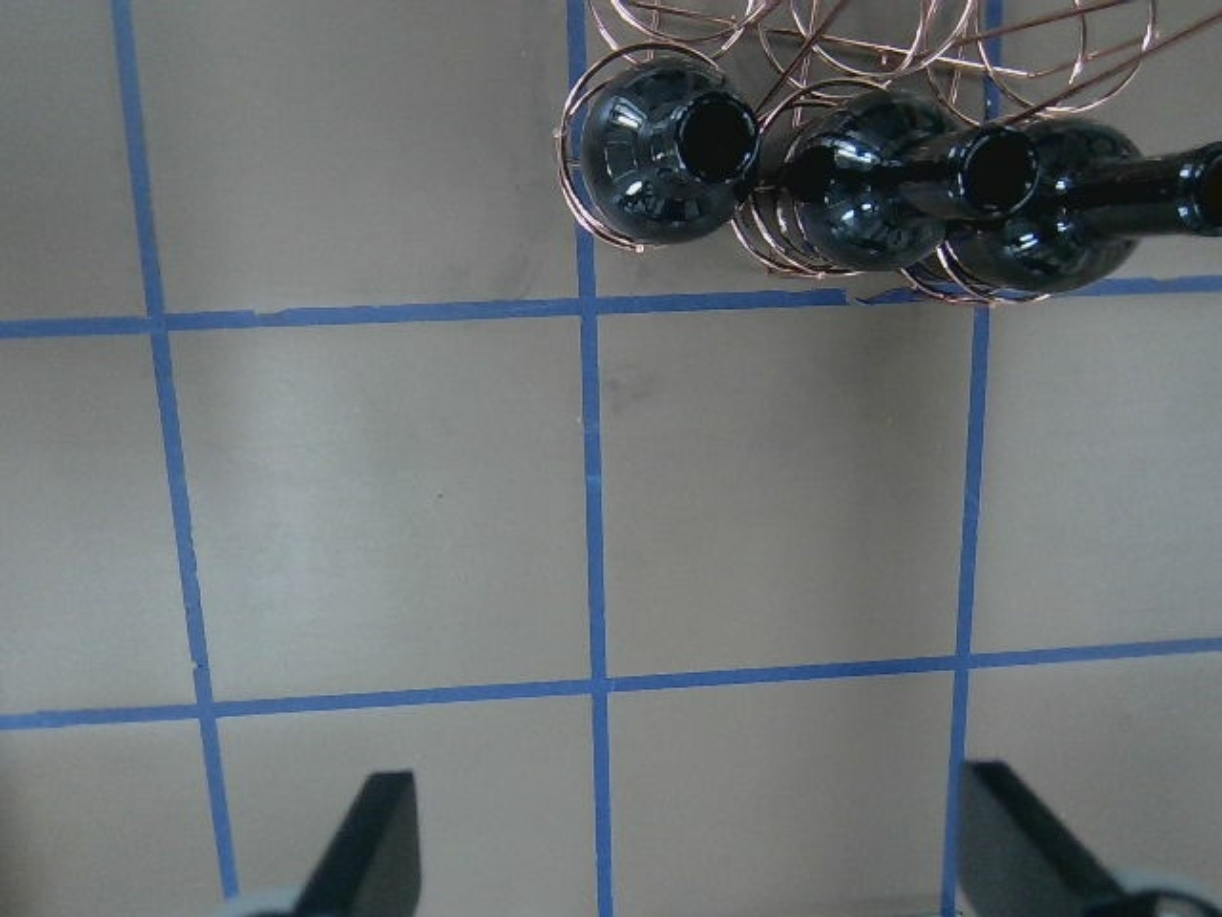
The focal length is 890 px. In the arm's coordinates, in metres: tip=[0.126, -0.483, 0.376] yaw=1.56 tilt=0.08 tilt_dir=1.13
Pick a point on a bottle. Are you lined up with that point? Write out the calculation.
Bottle: pixel (669, 134)
Where the gripper would land: (588, 464)
Error right in the image ≈ 0.018 m
Error up in the image ≈ 0.139 m
Image right, in the arm's axes = (cos(yaw), sin(yaw)) = (cos(1.56), sin(1.56)) = (0.011, 1.000)
Image up, in the arm's axes = (-sin(yaw), cos(yaw)) = (-1.000, 0.011)
Move = error right × image right + error up × image up = 0.018 × (0.011, 1.000) + 0.139 × (-1.000, 0.011) = (-0.139, 0.020) m
New position = tip + move = (0.126, -0.483) + (-0.139, 0.020) = (-0.013, -0.463) m
Length of the move = √((-0.139)² + 0.020²) = 0.140 m
Lined up (within 0.02 m)? 0.140 ≥ 0.02, so no
